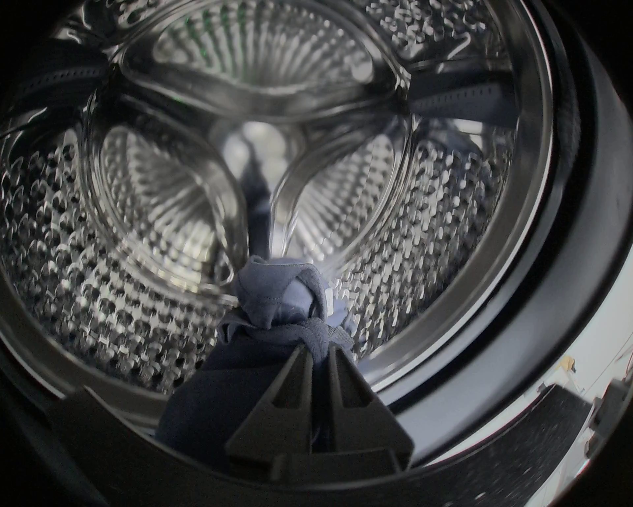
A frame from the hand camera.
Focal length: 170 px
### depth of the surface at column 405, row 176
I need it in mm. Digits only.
244

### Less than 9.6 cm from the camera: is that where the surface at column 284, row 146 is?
no

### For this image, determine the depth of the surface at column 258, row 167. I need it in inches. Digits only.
7

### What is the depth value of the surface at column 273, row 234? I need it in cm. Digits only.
24

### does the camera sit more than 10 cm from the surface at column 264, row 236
yes

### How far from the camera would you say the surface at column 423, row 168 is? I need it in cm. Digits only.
22

